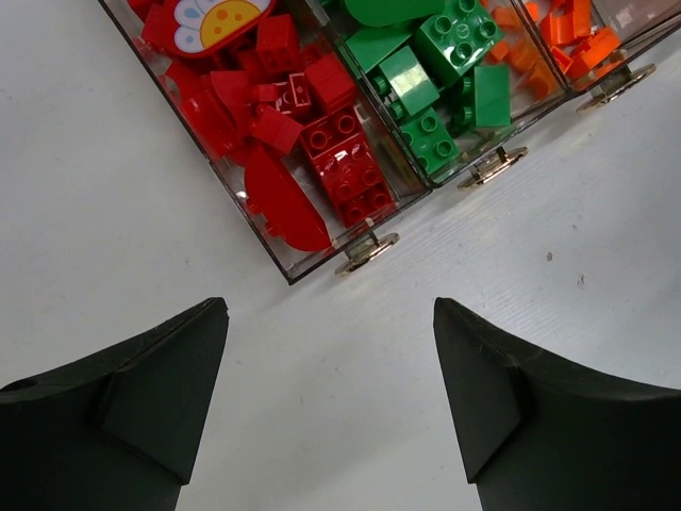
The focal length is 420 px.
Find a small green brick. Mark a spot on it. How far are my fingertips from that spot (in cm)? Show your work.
Where the fingertips would meet: pixel (327, 306), depth ~ 14.9 cm
Small green brick: pixel (400, 75), depth ~ 21.3 cm
Ahead = object depth - fingertip depth = 21.3 - 14.9 = 6.4 cm
Right of the fingertips ~ 3.5 cm
Down from the fingertips ~ -11.2 cm
Straight-line distance = sqrt(ahead**2 + right**2 + down**2) = sqrt(6.4**2 + 3.5**2 + (-11.2)**2) = 13.4 cm
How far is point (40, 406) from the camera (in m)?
0.060
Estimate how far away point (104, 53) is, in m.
0.235
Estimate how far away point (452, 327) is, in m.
0.122
